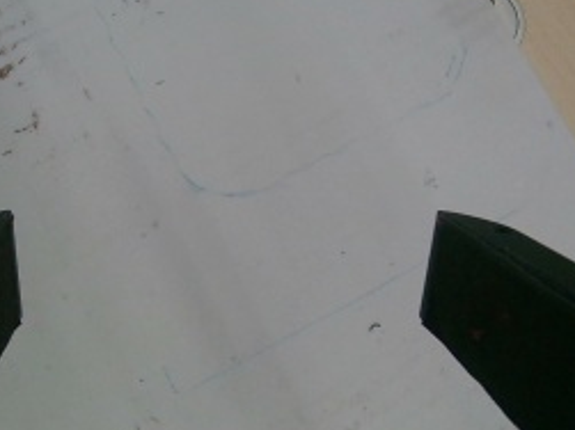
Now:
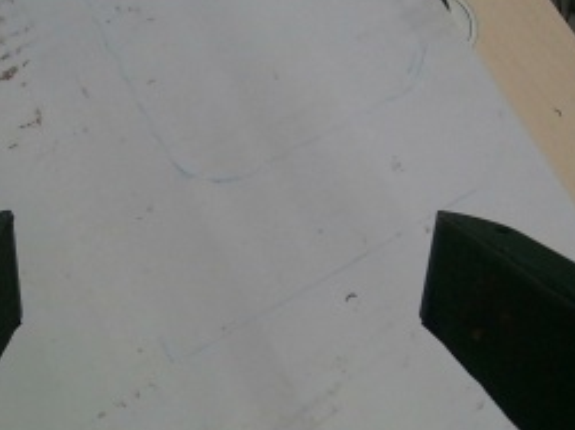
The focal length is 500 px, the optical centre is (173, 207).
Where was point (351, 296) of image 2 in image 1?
[375, 325]
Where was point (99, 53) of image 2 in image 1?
[103, 50]
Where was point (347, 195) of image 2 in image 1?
[373, 213]
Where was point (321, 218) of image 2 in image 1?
[345, 238]
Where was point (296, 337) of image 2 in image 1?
[313, 369]
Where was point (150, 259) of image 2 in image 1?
[154, 280]
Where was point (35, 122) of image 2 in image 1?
[31, 126]
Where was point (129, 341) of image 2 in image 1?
[130, 370]
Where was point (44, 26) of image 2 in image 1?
[43, 19]
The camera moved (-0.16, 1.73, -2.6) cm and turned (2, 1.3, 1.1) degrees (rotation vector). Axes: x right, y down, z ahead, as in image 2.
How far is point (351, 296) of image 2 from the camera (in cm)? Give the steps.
Same point in image 1: (375, 325)
Lens distortion: small
With the camera's turn undone = (375, 325) rotated by (-2, -1.3, -1.1) degrees = (366, 339)
Parallax in y = 339 - 296 = 43 px
Pixels from centre = 339 - 207 = 132 px
Depth = (focal length · move down - pixels from centre · move ahead) / parallax = (500 · 1.73 - 132 · (-2.6)) / 43 = (865 - (-343.2)) / 43 = 1208.2 / 43 = 28.1 cm
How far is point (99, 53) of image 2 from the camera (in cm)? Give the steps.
Same point in image 1: (103, 50)
Lens distortion: small
With the camera's turn undone = (103, 50) rotated by (-2, -1.3, -1.1) degrees = (89, 70)
Parallax in y = 70 - 53 = 17 px
Pixels from centre = 70 - 207 = -137 px
Depth = (focal length · move down - pixels from centre · move ahead) / parallax = (500 · 1.73 - (-137) · (-2.6)) / 17 = (865 - 356.2) / 17 = 508.8 / 17 = 29.9 cm
